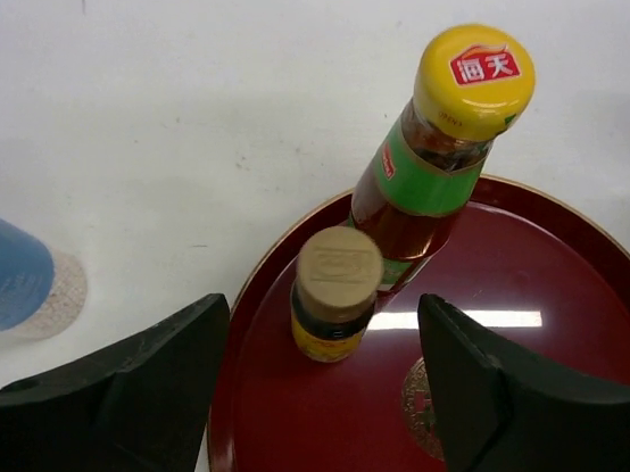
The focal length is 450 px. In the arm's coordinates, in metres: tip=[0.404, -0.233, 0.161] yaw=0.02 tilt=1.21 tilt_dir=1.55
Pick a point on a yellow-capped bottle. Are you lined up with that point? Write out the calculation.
Yellow-capped bottle: at (475, 75)
Spot straight below the gripper: (320, 304)
Offset right in the picture: about 0.038 m
Offset up in the picture: about 0.053 m
Picture right, in the arm's axes = (cos(yaw), sin(yaw)) = (cos(0.02), sin(0.02)) = (1.000, 0.020)
Picture up, in the arm's axes = (-sin(yaw), cos(yaw)) = (-0.020, 1.000)
Move = offset right * picture right + offset up * picture up = 0.038 * (1.000, 0.020) + 0.053 * (-0.020, 1.000) = (0.037, 0.054) m
New position = tip + move = (0.404, -0.233) + (0.037, 0.054) = (0.441, -0.179) m
Length of the move = sqrt(0.037^2 + 0.054^2) = 0.065 m
Lined up (within 0.02 m)? 0.065 >= 0.02, so no
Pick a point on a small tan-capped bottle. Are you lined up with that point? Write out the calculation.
Small tan-capped bottle: at (339, 261)
Spot straight below the gripper: (320, 304)
Offset right in the picture: about 0.005 m
Offset up in the picture: about 0.013 m
Picture right, in the arm's axes = (cos(yaw), sin(yaw)) = (cos(0.02), sin(0.02)) = (1.000, 0.020)
Picture up, in the arm's axes = (-sin(yaw), cos(yaw)) = (-0.020, 1.000)
Move = offset right * picture right + offset up * picture up = 0.005 * (1.000, 0.020) + 0.013 * (-0.020, 1.000) = (0.005, 0.013) m
New position = tip + move = (0.404, -0.233) + (0.005, 0.013) = (0.409, -0.220) m
Length of the move = sqrt(0.005^2 + 0.013^2) = 0.014 m
Lined up (within 0.02 m)? 0.014 < 0.02, so yes
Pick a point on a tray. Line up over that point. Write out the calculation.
Tray: at (332, 442)
Spot straight below the gripper: (320, 304)
Offset right in the picture: about 0.017 m
Offset up in the picture: about -0.053 m
Picture right, in the arm's axes = (cos(yaw), sin(yaw)) = (cos(0.02), sin(0.02)) = (1.000, 0.020)
Picture up, in the arm's axes = (-sin(yaw), cos(yaw)) = (-0.020, 1.000)
Move = offset right * picture right + offset up * picture up = 0.017 * (1.000, 0.020) + (-0.053) * (-0.020, 1.000) = (0.018, -0.053) m
New position = tip + move = (0.404, -0.233) + (0.018, -0.053) = (0.422, -0.286) m
Length of the move = sqrt(0.018^2 + (-0.053)^2) = 0.056 m
Lined up already (within 0.02 m)? 0.056 >= 0.02, so no
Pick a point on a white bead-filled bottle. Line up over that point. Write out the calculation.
White bead-filled bottle: at (33, 288)
Spot straight below the gripper: (320, 304)
Offset right in the picture: about -0.147 m
Offset up in the picture: about 0.027 m
Picture right, in the arm's axes = (cos(yaw), sin(yaw)) = (cos(0.02), sin(0.02)) = (1.000, 0.020)
Picture up, in the arm's axes = (-sin(yaw), cos(yaw)) = (-0.020, 1.000)
Move = offset right * picture right + offset up * picture up = -0.147 * (1.000, 0.020) + 0.027 * (-0.020, 1.000) = (-0.148, 0.024) m
New position = tip + move = (0.404, -0.233) + (-0.148, 0.024) = (0.256, -0.209) m
Length of the move = sqrt((-0.148)^2 + 0.024^2) = 0.150 m
Lined up already (within 0.02 m)? 0.150 >= 0.02, so no
